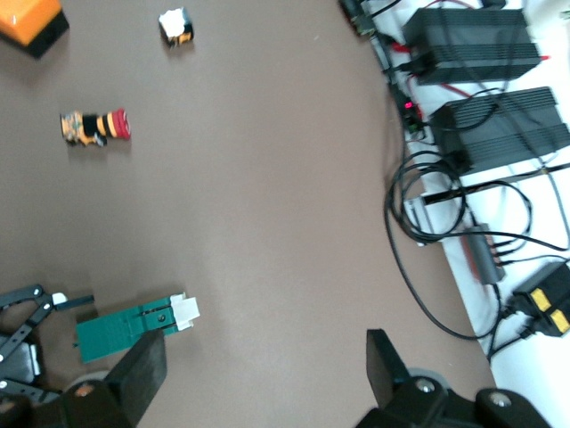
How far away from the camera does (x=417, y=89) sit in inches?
23.91

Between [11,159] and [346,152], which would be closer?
[11,159]

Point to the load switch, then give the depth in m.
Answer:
[134, 325], 0.392 m

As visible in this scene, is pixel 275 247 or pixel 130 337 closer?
pixel 130 337

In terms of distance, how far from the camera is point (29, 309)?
393 millimetres

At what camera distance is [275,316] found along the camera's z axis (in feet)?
1.525

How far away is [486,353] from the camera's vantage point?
534mm

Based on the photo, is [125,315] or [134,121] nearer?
[125,315]

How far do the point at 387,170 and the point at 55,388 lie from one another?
53.1 centimetres

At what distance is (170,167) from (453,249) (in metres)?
0.456

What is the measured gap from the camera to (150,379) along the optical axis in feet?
0.440

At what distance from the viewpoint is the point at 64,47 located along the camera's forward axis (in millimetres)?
470

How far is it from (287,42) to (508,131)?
38.0 cm

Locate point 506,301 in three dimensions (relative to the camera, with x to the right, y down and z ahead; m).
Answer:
(0.359, 0.142, 0.560)

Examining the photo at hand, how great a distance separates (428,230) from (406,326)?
155mm

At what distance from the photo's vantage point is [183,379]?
16.54 inches

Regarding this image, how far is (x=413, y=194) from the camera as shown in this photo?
0.559 m

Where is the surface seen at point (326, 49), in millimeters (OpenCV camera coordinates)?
(66, -282, 583)
